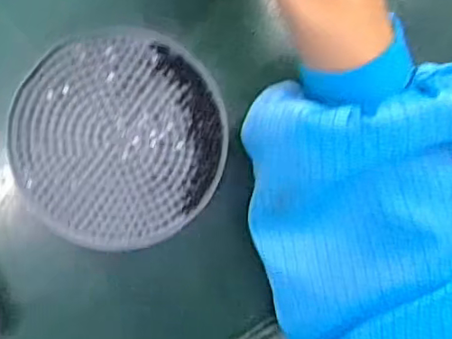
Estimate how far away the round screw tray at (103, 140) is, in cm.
31.2
